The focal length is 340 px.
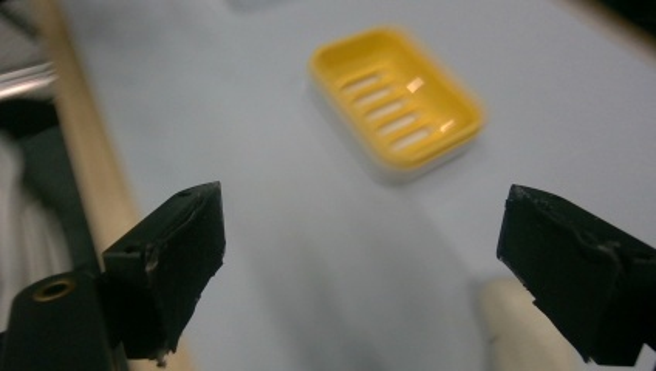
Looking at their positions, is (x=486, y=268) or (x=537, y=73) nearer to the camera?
(x=486, y=268)

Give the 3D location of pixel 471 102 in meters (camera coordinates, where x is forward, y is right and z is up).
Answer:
(0.255, 0.109, 0.063)

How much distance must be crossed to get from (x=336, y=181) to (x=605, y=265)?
201 mm

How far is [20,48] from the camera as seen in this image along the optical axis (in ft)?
1.017

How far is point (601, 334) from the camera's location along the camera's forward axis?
2.46 inches

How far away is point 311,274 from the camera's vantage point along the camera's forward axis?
219 mm

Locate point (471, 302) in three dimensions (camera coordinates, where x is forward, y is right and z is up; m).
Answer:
(0.216, 0.092, -0.075)

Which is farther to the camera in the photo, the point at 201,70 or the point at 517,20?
the point at 517,20

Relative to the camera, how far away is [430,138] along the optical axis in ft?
0.871

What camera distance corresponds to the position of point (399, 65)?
0.296m

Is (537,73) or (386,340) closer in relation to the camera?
(386,340)

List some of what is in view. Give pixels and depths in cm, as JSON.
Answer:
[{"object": "pale rounded form", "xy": [515, 325], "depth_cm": 18.4}]

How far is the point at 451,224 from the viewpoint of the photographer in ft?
0.797

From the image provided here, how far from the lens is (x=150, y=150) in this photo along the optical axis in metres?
0.259

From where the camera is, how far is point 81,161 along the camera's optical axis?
25.0 cm

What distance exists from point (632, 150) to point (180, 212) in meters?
0.368

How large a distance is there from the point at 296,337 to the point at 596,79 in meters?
0.372

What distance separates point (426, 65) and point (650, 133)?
216mm
